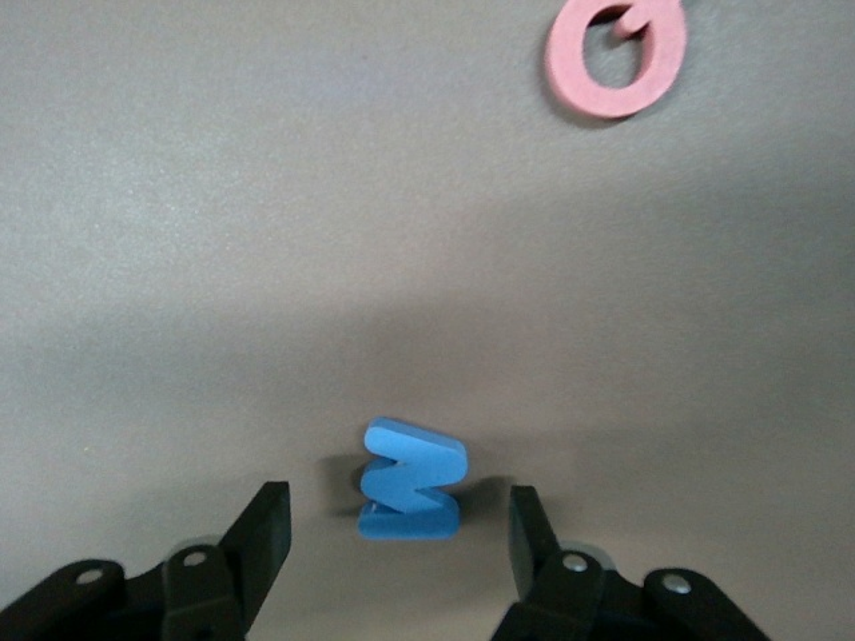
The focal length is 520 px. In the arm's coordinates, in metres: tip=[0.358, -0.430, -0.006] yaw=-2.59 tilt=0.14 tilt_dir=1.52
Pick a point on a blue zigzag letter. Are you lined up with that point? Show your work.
Blue zigzag letter: pixel (420, 461)
Where the gripper would land: (399, 521)
Gap right in the image ≈ 0.008 m
Gap up in the image ≈ 0.022 m
Image right, in the arm's axes = (cos(yaw), sin(yaw)) = (cos(-2.59), sin(-2.59)) = (-0.852, -0.524)
Image up, in the arm's axes = (-sin(yaw), cos(yaw)) = (0.524, -0.852)
Move = gap right * image right + gap up * image up = 0.008 * (-0.852, -0.524) + 0.022 * (0.524, -0.852) = (0.005, -0.023) m
Goal = tip + move = (0.358, -0.430) + (0.005, -0.023) = (0.363, -0.453) m
Length of the move = sqrt(0.005^2 + (-0.023)^2) = 0.024 m
Lined up (within 0.02 m)? 0.024 >= 0.02, so no
